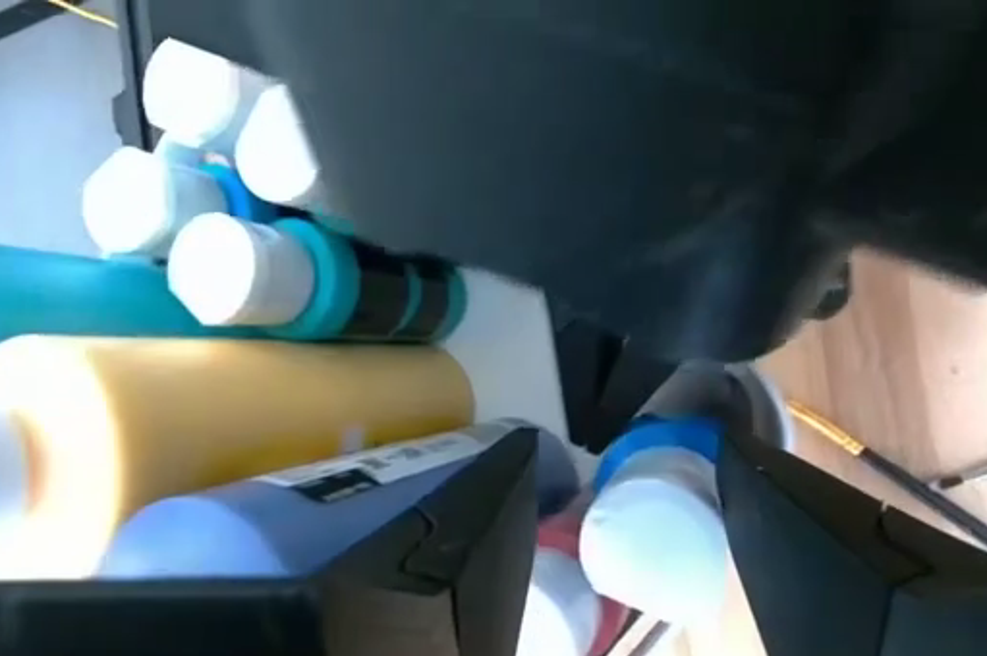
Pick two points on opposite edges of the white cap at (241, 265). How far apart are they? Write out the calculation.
Real size ≈ 2.5 cm
Opposite edges: (241, 220), (241, 325)
Apparent size = 325 - 220 = 105 px
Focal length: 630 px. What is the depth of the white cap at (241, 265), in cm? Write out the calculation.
Depth = focal length · real size / apparent size = 630 · 2.5 / 105 = 15.0 cm
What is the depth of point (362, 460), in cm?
13.3
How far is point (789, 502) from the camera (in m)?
0.077
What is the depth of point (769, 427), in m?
0.129
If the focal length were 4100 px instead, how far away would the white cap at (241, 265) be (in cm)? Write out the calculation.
Depth = focal length · real size / apparent size = 4100 · 2.5 / 105 = 97.6 cm
